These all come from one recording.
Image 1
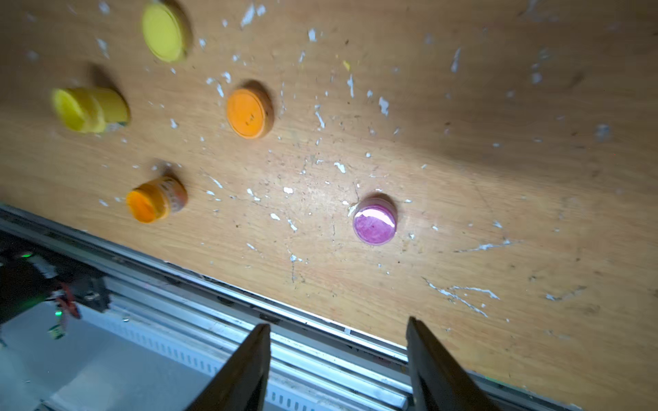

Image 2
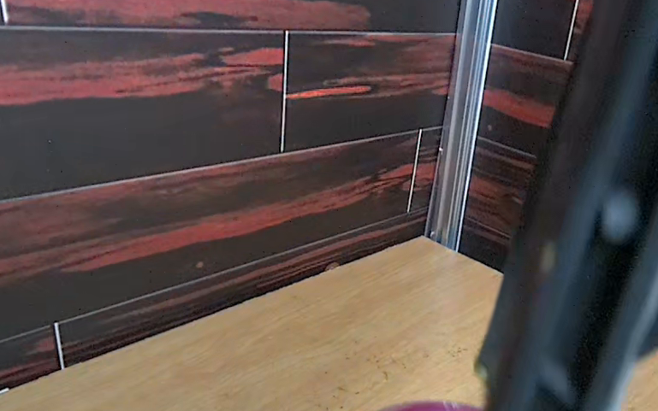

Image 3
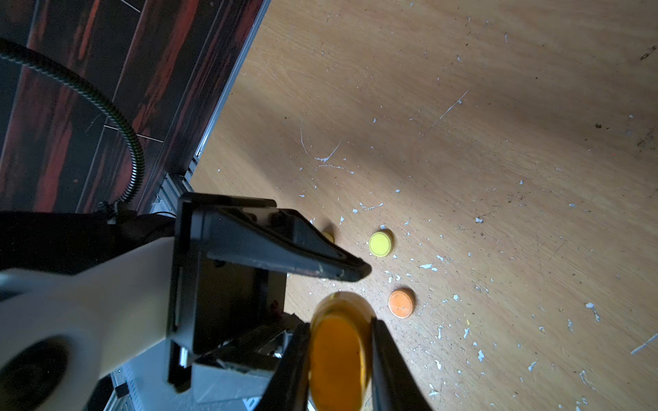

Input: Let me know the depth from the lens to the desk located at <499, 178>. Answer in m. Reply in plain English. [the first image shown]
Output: The camera is 0.149 m from the desk located at <499, 178>.
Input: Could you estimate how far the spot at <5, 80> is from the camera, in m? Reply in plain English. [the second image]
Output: I'd say 0.439 m.
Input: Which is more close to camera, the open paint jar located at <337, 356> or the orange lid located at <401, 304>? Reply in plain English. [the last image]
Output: The open paint jar.
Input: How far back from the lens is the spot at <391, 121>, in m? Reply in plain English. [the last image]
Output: Its depth is about 0.332 m.
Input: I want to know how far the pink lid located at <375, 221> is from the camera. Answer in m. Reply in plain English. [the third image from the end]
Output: Estimated at 0.169 m.
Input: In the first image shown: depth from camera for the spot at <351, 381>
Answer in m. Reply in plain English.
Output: 0.258 m from the camera.
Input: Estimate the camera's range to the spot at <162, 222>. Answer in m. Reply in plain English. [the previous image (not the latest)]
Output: The depth is 0.550 m.
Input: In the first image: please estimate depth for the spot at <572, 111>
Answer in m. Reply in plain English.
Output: Roughly 0.127 m.
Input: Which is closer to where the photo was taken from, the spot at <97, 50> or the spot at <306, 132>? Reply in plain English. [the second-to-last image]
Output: That would be the spot at <97, 50>.
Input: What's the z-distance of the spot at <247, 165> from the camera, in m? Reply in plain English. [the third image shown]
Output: Its depth is about 0.479 m.
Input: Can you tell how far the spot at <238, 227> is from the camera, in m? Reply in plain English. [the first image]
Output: 0.221 m or so.
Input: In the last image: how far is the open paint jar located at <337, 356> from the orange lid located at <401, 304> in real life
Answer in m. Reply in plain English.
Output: About 0.245 m, straight-line.
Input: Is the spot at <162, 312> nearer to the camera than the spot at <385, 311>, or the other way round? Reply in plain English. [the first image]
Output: The spot at <385, 311>.
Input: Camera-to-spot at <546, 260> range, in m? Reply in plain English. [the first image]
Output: About 0.160 m from the camera.
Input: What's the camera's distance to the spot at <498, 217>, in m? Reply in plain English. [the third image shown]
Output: The camera is 0.262 m from the spot at <498, 217>.
